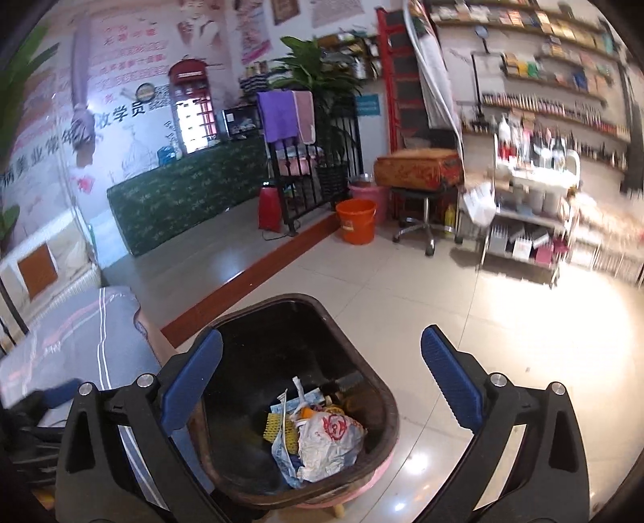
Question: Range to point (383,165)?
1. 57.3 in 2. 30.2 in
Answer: 1. 57.3 in

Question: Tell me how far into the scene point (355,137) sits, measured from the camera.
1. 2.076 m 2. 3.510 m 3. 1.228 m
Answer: 1. 2.076 m

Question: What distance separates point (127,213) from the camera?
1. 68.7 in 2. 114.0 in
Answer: 1. 68.7 in

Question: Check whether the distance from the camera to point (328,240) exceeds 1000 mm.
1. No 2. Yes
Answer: 2. Yes

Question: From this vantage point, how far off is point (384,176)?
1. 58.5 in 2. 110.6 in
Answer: 1. 58.5 in

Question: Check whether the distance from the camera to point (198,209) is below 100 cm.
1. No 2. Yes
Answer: 1. No

